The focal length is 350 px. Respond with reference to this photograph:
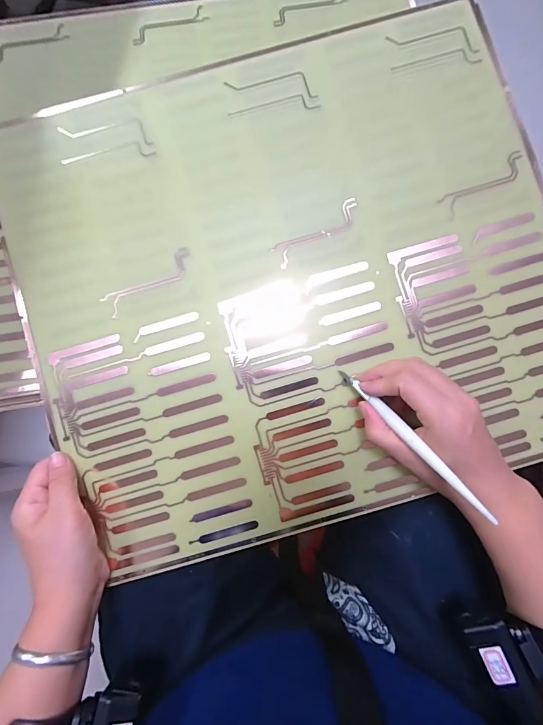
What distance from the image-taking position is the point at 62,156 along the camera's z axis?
323 millimetres

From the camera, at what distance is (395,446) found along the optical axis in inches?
10.67

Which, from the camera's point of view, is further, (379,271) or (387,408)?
(379,271)

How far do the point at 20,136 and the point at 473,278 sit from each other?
43.1 cm

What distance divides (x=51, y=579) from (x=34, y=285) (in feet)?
0.782

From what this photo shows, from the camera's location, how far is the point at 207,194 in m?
0.323

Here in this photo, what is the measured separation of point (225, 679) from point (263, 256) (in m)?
0.370

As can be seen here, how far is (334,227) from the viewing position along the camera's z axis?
1.047ft

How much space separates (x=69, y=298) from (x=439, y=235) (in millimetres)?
335

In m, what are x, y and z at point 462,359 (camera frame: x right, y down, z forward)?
(0.169, -0.003, 0.312)

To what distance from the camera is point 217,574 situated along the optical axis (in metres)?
0.352

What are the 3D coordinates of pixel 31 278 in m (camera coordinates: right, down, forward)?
(-0.212, -0.074, 0.310)

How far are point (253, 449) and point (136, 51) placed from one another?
1.480 feet

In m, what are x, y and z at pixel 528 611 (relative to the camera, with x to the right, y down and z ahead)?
(0.181, 0.176, 0.248)

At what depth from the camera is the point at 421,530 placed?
0.315 m

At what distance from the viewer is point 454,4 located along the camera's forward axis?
33.0 centimetres

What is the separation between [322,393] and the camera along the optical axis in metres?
0.308

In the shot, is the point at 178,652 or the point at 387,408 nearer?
the point at 387,408

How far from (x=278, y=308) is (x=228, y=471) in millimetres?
150

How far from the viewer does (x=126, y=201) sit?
0.318m
